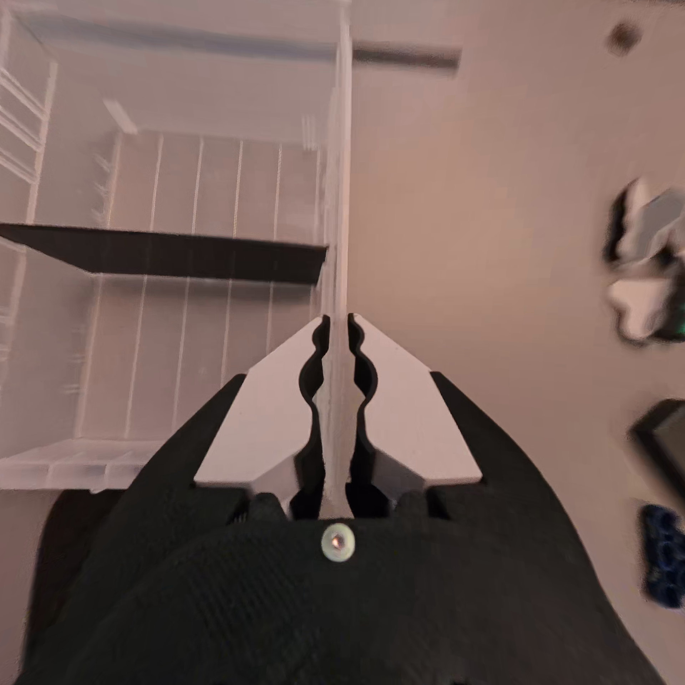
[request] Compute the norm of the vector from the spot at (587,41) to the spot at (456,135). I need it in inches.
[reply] about 9.4 inches
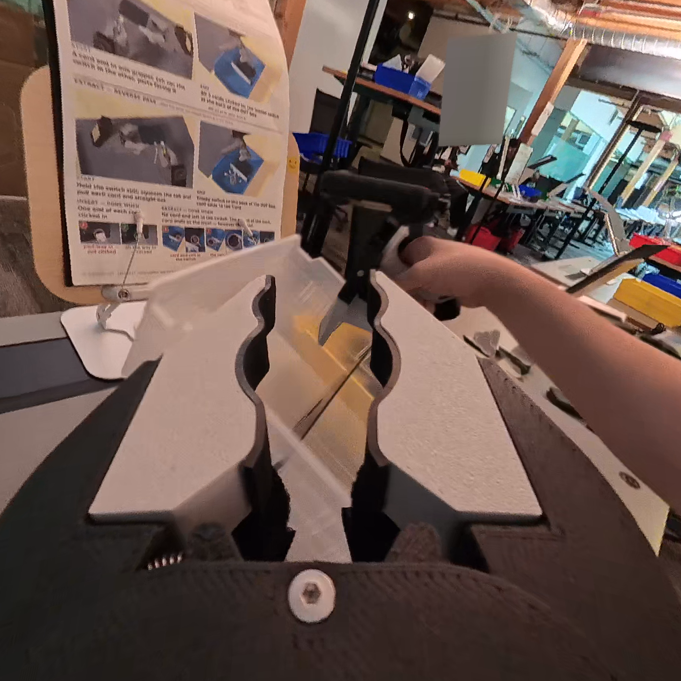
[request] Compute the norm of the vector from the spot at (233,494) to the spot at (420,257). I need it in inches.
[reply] about 14.3 inches
